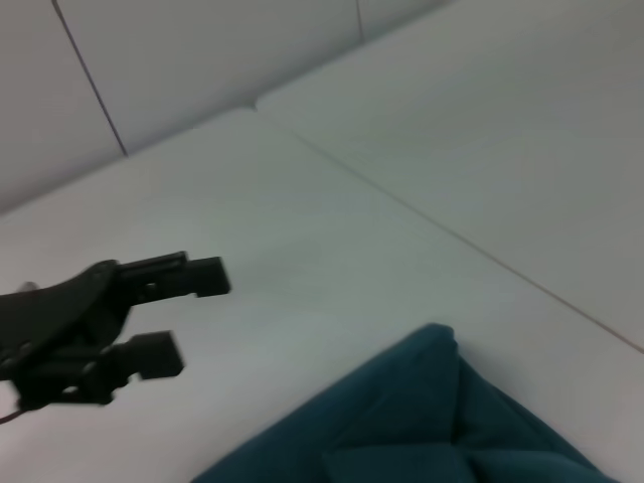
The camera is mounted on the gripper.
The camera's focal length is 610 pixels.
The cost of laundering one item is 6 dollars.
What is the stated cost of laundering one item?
The stated cost of laundering one item is 6 dollars.
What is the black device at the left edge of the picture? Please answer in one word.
Gripper
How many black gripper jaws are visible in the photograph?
There are two black gripper jaws visible.
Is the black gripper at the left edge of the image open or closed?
Open, with nothing held
Point x=518, y=163 is how far from the camera?
623 millimeters.
